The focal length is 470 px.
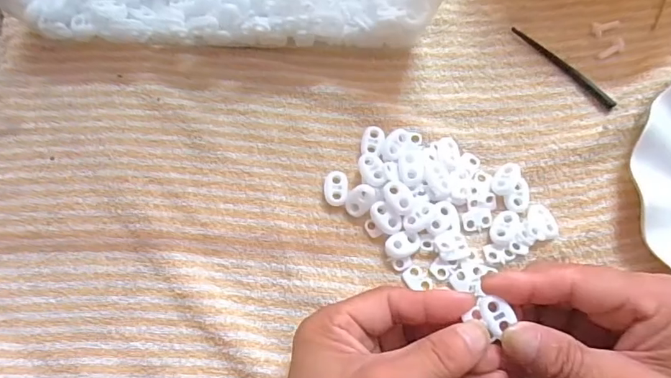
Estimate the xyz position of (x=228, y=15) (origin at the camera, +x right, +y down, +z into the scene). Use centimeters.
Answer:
(-6.8, -11.0, 30.2)

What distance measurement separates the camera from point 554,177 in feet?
1.012

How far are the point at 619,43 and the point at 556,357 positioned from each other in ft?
0.772

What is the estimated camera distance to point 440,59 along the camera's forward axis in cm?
33.1

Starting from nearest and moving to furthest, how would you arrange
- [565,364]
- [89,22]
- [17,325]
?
[565,364], [17,325], [89,22]

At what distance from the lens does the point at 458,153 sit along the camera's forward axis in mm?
305

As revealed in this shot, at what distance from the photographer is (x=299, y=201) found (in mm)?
302

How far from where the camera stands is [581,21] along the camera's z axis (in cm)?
34.1

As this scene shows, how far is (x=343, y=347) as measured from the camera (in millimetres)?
223

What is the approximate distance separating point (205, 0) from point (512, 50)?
0.212m

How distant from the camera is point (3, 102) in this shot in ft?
1.037

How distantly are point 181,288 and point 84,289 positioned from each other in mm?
60

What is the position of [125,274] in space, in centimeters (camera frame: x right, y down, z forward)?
(-12.8, 5.2, 28.8)

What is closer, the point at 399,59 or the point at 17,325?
the point at 17,325

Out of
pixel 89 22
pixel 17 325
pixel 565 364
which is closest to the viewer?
pixel 565 364

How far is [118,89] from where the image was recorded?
324mm

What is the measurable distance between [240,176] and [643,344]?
0.234 m

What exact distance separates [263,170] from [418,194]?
0.330 feet

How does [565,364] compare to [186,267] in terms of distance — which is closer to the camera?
[565,364]

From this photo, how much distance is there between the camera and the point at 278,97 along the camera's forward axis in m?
0.321

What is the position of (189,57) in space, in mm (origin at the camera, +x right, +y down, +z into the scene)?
(-103, -92, 332)

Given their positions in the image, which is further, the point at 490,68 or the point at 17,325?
the point at 490,68

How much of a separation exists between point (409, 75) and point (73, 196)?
0.774 ft
